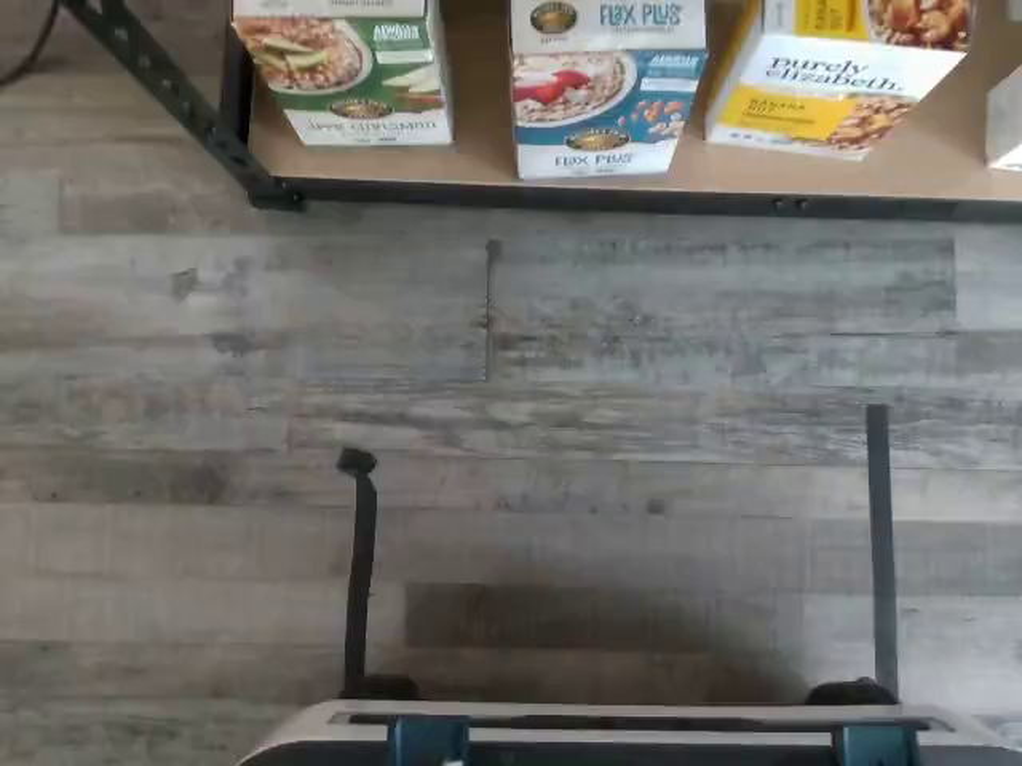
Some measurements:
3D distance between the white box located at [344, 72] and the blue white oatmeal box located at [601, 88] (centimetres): 18.0
